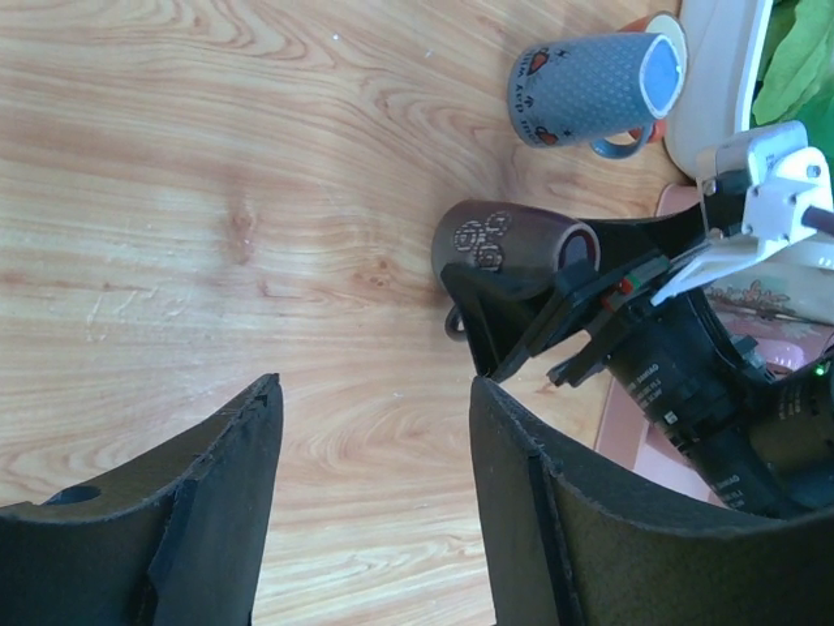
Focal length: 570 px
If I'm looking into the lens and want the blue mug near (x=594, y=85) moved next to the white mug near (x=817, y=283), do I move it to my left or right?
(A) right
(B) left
B
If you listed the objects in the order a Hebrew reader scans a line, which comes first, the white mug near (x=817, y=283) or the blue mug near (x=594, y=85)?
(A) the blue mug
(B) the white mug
B
